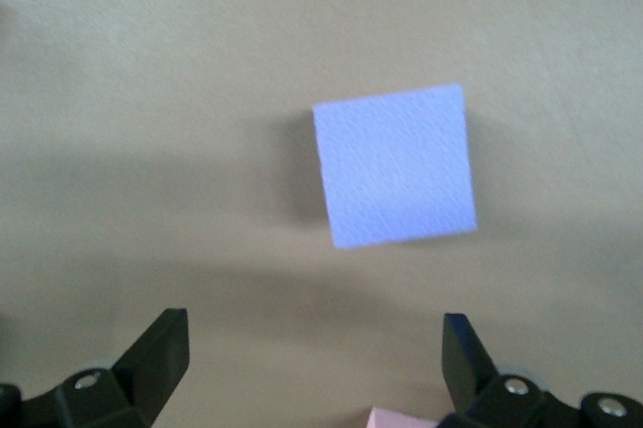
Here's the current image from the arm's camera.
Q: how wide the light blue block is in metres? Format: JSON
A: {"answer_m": 0.058}
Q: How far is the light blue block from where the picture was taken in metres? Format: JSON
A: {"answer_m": 0.170}
